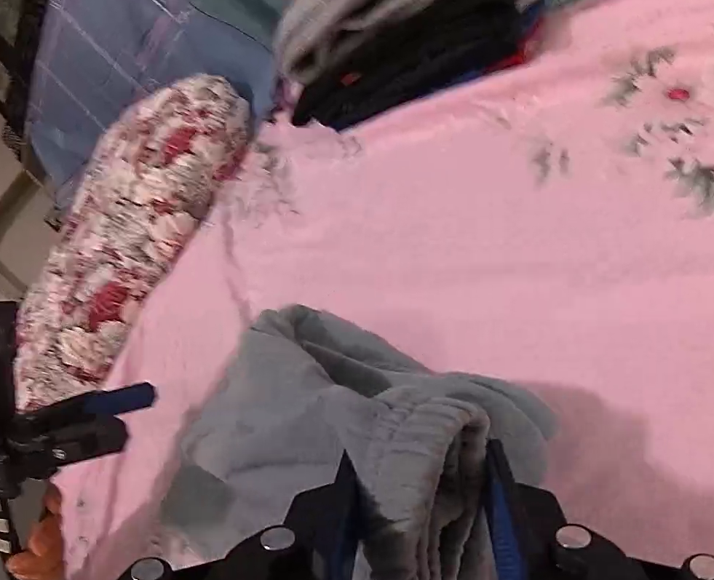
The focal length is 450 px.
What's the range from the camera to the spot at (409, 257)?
11.5 in.

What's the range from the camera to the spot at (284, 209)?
18.8 in.

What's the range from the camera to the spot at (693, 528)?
3.9 in.

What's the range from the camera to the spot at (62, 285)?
26.1 in.

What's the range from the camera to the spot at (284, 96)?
26.4 in.

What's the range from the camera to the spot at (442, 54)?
13.3 in.

